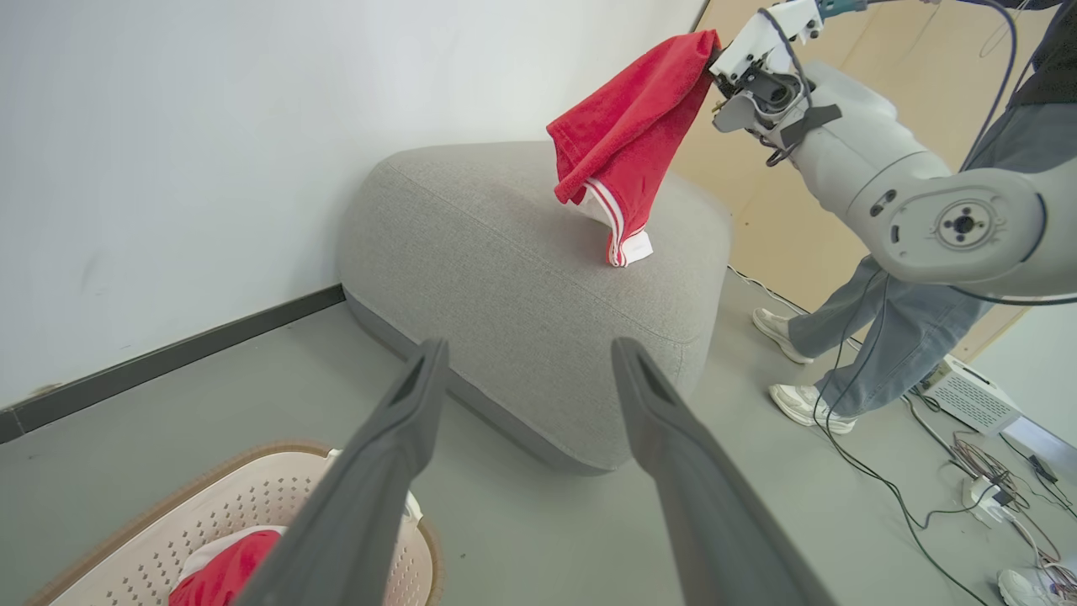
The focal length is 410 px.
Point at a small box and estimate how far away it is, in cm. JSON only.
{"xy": [968, 396], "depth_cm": 136.9}
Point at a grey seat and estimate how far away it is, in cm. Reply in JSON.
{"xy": [522, 253], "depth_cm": 52.7}
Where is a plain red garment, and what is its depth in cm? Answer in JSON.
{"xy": [627, 135], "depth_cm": 42.8}
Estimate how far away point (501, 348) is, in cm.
54.4
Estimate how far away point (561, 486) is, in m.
0.64
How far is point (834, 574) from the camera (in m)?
0.68
